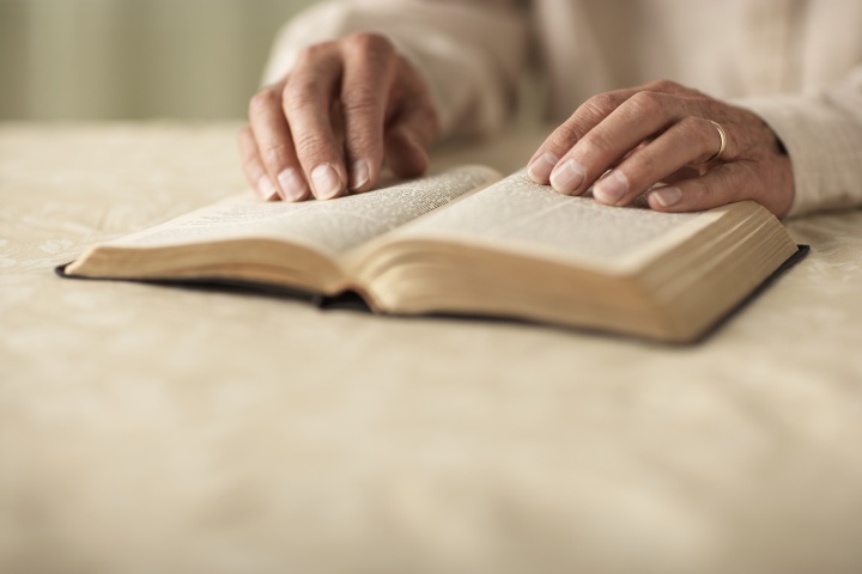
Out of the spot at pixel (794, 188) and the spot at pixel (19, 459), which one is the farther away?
the spot at pixel (794, 188)
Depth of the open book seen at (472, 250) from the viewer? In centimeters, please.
48.6cm
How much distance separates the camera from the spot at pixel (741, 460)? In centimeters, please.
42.3cm
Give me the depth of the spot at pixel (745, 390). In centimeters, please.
45.5cm
